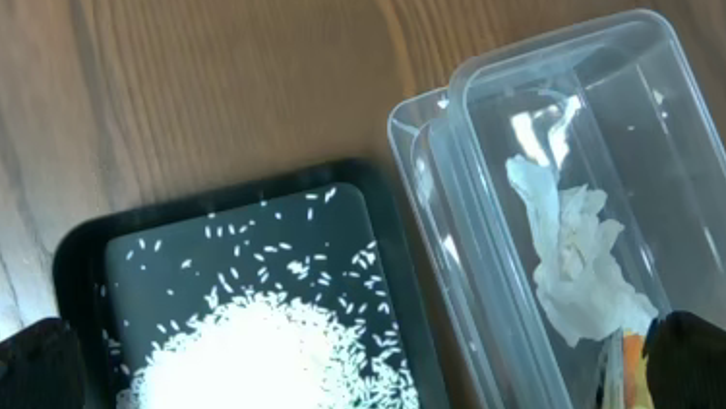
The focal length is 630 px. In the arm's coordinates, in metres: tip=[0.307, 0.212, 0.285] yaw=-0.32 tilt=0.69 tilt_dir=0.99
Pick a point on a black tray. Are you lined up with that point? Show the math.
Black tray: at (88, 252)
Where the gripper would land if it went straight down: (257, 281)
Offset right in the image ≈ -0.098 m
Offset up in the image ≈ 0.015 m
Image right, in the arm's axes = (cos(yaw), sin(yaw)) = (cos(-0.32), sin(-0.32)) = (0.949, -0.315)
Image up, in the arm's axes = (-sin(yaw), cos(yaw)) = (0.315, 0.949)
Move = offset right × image right + offset up × image up = -0.098 × (0.949, -0.315) + 0.015 × (0.315, 0.949) = (-0.088, 0.045) m
Target = tip + move = (0.307, 0.212) + (-0.088, 0.045) = (0.219, 0.257) m
Length of the move = √((-0.088)² + 0.045²) = 0.099 m
Lined up (within 0.02 m)? 0.099 ≥ 0.02, so no
